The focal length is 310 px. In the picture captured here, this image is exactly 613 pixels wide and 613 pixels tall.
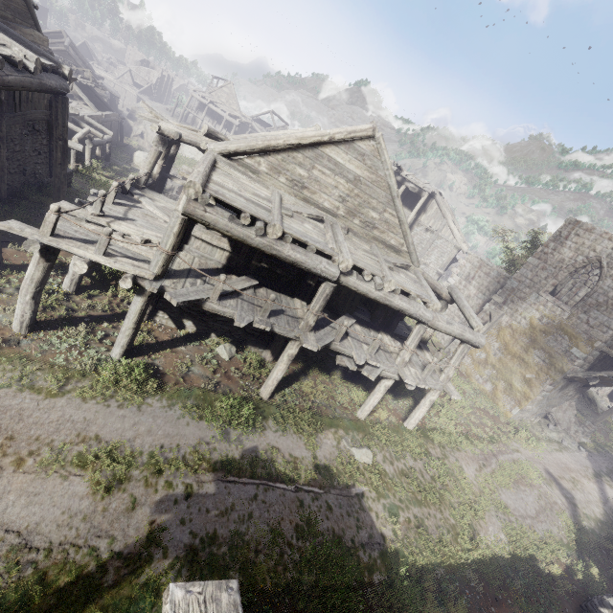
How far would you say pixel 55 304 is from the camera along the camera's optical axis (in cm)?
926

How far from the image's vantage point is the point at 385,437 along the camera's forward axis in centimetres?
1159

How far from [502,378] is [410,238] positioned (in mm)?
13455

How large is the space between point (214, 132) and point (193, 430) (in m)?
11.5

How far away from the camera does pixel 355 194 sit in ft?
34.7

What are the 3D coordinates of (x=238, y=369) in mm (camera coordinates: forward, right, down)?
(11164, -2494, 2285)

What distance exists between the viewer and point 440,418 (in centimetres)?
1509

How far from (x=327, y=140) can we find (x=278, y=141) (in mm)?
1513

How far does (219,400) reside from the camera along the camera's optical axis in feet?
30.9

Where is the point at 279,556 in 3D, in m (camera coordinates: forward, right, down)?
(6.74, -0.60, 5.49)

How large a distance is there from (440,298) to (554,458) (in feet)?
38.8

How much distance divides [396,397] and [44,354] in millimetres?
13811

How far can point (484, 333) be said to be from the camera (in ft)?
63.9

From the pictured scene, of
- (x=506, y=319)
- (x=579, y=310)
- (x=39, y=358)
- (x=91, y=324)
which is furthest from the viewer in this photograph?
(x=506, y=319)

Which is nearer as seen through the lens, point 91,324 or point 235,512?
point 235,512

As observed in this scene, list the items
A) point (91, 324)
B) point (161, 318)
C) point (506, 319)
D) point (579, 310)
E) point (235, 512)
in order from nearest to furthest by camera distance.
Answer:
point (235, 512) → point (91, 324) → point (161, 318) → point (579, 310) → point (506, 319)

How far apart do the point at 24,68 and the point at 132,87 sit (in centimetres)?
7680

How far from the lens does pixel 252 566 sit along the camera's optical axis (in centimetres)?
635

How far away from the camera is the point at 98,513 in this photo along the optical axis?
5.72 m

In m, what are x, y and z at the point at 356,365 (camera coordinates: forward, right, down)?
(10.91, 1.79, 2.10)

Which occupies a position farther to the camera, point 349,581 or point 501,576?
point 501,576

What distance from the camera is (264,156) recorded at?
31.4ft
